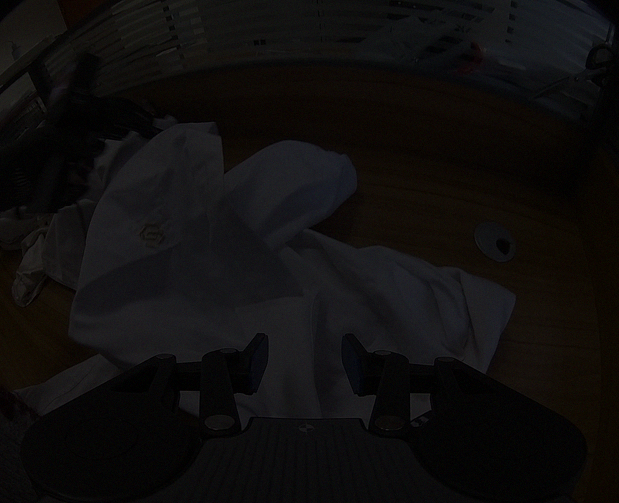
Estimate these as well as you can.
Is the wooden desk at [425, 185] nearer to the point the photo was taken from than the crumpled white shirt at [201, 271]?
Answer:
no
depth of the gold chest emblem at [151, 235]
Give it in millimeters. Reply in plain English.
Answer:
I'd estimate 207 mm.
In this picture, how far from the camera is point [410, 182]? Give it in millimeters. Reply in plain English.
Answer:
About 372 mm.
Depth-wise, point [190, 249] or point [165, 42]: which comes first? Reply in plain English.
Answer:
Point [190, 249] is closer to the camera.
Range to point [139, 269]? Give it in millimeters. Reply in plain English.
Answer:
Roughly 202 mm from the viewpoint.
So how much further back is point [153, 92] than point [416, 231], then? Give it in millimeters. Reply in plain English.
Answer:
100 mm behind.
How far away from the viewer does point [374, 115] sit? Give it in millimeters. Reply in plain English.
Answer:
About 379 mm.
